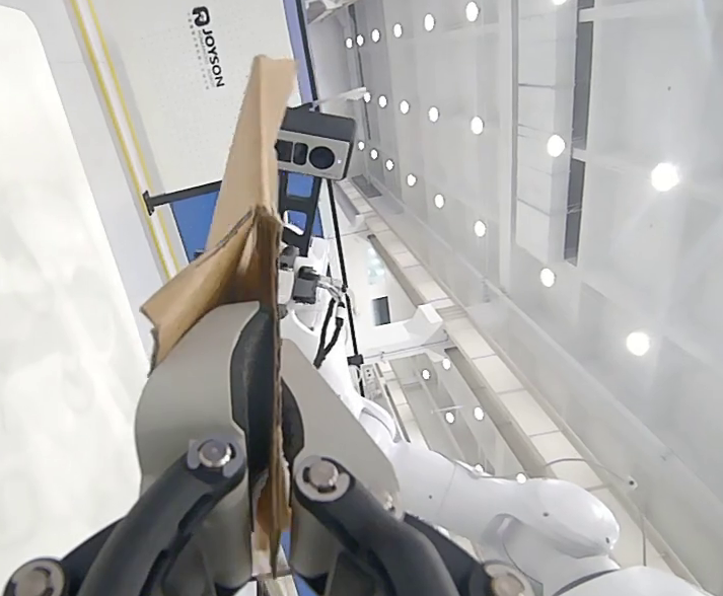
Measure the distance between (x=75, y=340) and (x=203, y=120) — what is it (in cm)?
262.3

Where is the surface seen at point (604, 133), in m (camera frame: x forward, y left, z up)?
(4.214, -1.872, 1.271)

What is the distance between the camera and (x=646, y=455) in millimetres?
4423

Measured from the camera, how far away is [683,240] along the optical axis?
3.78 m

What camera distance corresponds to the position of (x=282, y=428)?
3.92 inches

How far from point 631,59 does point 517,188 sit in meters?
1.69

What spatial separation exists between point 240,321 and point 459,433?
6.22 metres

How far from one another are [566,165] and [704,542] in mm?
3298

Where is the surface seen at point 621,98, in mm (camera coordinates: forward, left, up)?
(4002, -1890, 1456)

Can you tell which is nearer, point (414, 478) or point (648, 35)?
point (414, 478)

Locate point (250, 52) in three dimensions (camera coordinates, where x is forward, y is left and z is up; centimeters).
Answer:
(267.7, 59.7, 133.6)

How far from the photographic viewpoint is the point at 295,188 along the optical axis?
403 millimetres

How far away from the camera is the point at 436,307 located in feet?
21.97

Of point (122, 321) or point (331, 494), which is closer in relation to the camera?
point (331, 494)

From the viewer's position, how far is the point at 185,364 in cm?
9.9

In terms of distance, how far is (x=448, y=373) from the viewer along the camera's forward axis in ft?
20.95

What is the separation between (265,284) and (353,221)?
715.2 centimetres

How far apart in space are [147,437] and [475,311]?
256.99 inches

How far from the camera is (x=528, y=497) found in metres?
0.63

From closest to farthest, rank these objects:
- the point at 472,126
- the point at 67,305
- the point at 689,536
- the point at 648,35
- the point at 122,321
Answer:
1. the point at 67,305
2. the point at 122,321
3. the point at 648,35
4. the point at 689,536
5. the point at 472,126

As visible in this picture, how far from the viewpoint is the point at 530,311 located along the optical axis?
18.371 feet

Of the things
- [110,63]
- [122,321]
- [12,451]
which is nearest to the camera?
[12,451]

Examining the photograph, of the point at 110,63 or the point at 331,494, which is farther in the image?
the point at 110,63
